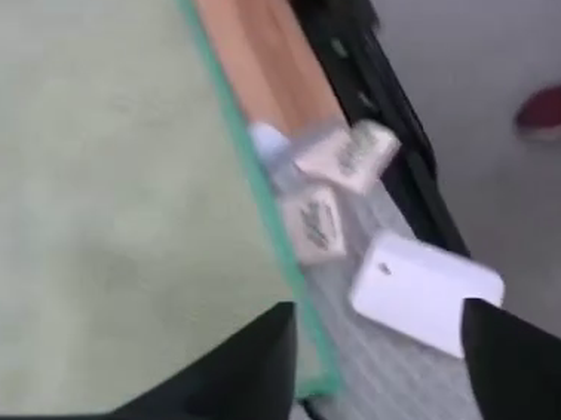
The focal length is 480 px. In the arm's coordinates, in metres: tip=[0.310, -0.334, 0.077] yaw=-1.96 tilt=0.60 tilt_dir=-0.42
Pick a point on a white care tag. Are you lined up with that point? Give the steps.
White care tag: at (309, 208)
Going straight down, the gripper lands at: (355, 337)
Offset right in the image ≈ -0.018 m
Offset up in the image ≈ 0.052 m
Image right, in the arm's axes = (cos(yaw), sin(yaw)) = (cos(-1.96), sin(-1.96)) = (-0.379, -0.925)
Image up, in the arm's axes = (-sin(yaw), cos(yaw)) = (0.925, -0.379)
Move = offset right × image right + offset up × image up = -0.018 × (-0.379, -0.925) + 0.052 × (0.925, -0.379) = (0.055, -0.003) m
Goal = tip + move = (0.310, -0.334) + (0.055, -0.003) = (0.365, -0.337) m
Length of the move = √(0.055² + (-0.003)²) = 0.055 m
Lined up (within 0.02 m)? 0.055 ≥ 0.02, so no
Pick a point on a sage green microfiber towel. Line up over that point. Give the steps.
Sage green microfiber towel: at (71, 253)
Going straight down, the gripper lands at: (355, 337)
Offset right in the image ≈ -0.115 m
Offset up in the image ≈ 0.034 m
Image right, in the arm's axes = (cos(yaw), sin(yaw)) = (cos(-1.96), sin(-1.96)) = (-0.379, -0.925)
Image up, in the arm's axes = (-sin(yaw), cos(yaw)) = (0.925, -0.379)
Move = offset right × image right + offset up × image up = -0.115 × (-0.379, -0.925) + 0.034 × (0.925, -0.379) = (0.075, 0.093) m
Goal = tip + move = (0.310, -0.334) + (0.075, 0.093) = (0.385, -0.241) m
Length of the move = √(0.075² + 0.093²) = 0.119 m
Lined up before moving (within 0.02 m)? 0.119 ≥ 0.02, so no
